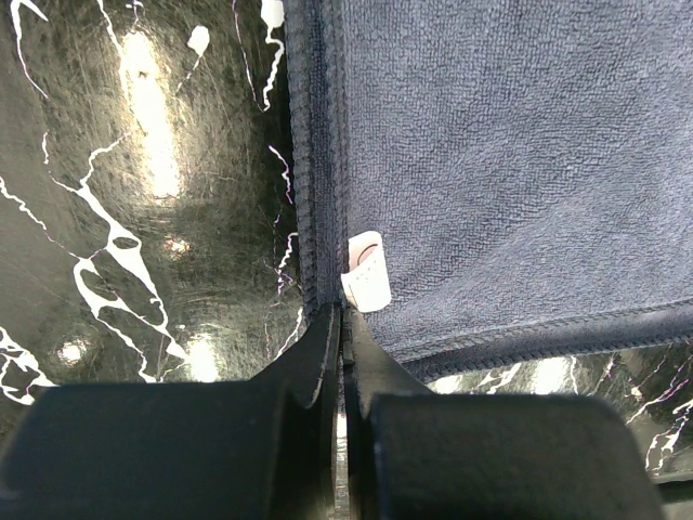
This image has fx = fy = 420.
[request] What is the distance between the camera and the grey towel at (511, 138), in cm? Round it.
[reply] 13 cm
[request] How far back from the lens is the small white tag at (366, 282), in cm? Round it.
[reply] 15 cm
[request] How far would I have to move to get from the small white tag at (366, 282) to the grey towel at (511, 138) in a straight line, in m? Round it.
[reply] 0.07 m
